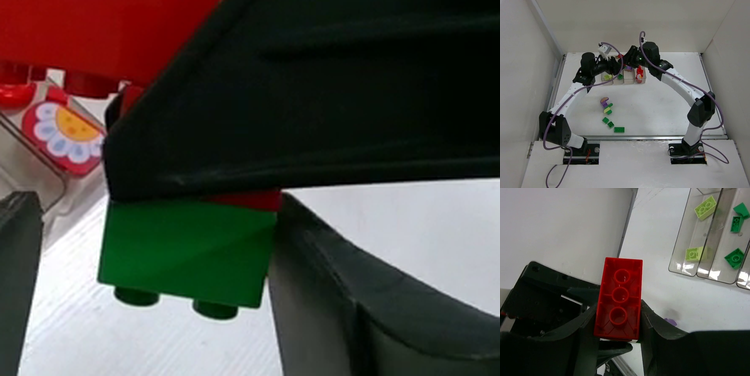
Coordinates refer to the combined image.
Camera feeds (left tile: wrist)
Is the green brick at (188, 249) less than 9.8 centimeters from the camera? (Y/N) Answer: N.
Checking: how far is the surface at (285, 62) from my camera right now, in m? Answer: 0.114 meters.
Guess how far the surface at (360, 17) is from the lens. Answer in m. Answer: 0.113 meters.
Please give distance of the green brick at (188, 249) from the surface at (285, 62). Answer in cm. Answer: 4.0 centimeters.
